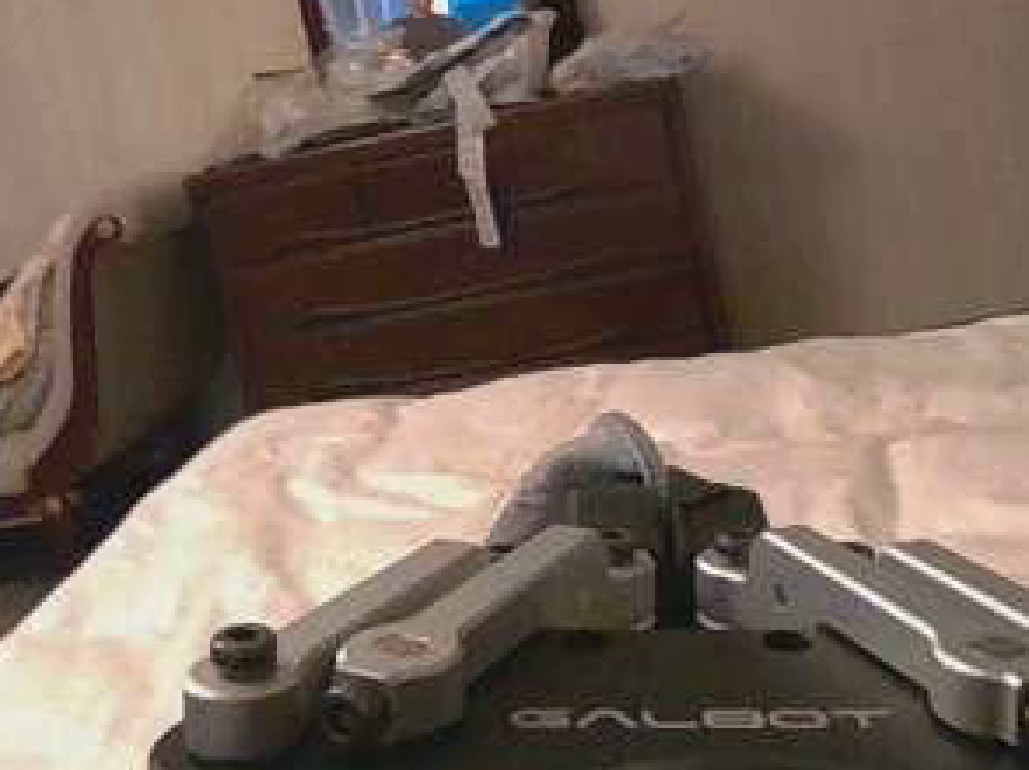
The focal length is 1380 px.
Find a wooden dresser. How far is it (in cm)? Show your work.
Location: (358, 281)
Edge pixels: (222, 296), (701, 212)
Size in the image = √((701 − 222)² + (296 − 212)²) = 486 px
Physical size ≈ 115.0 cm
Depth = focal length × physical size / size in the image = 1380 × 115.0 / 486 = 326.5 cm
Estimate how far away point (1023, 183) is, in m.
3.515
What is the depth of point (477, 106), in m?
3.094
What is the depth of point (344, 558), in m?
1.222
